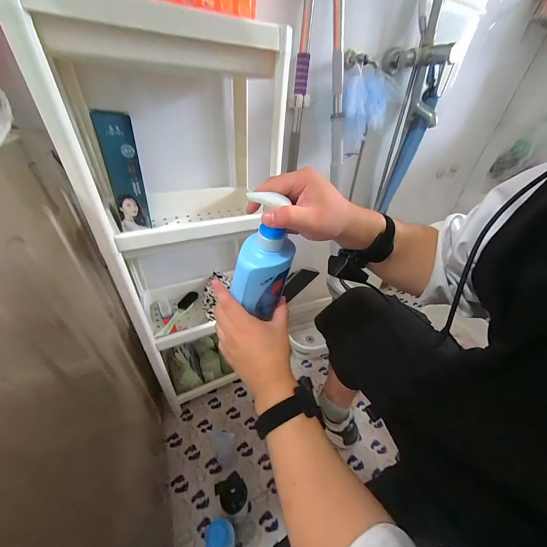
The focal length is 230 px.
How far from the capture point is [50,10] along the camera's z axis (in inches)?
10.16

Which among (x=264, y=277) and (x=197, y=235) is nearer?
(x=264, y=277)

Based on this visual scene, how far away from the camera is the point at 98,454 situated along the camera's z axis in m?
0.678

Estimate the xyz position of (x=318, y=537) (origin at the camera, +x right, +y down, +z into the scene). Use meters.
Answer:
(0.038, 0.225, 0.200)

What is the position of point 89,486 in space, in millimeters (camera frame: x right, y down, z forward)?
(-484, 558, 616)

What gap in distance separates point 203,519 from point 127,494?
216 millimetres

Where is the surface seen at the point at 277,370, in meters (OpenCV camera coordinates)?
(0.005, 0.125, 0.301)

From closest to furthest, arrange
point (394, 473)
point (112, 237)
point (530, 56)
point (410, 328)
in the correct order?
point (112, 237) < point (394, 473) < point (410, 328) < point (530, 56)

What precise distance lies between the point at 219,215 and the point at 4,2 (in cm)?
46.8

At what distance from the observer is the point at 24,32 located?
0.256m

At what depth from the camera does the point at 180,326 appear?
71.2 cm

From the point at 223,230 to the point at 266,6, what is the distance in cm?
60.0

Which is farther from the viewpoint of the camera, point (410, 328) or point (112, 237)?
point (410, 328)

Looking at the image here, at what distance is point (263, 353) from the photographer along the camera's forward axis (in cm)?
30.3

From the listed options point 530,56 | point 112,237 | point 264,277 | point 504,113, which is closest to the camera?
point 264,277

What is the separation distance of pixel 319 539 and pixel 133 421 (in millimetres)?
806

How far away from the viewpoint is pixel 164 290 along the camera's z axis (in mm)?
767

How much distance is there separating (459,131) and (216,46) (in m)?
1.366

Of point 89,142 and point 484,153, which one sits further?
point 484,153

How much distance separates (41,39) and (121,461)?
0.933m

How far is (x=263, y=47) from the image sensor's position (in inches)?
13.98

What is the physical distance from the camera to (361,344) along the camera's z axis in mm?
665

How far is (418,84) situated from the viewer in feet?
2.343
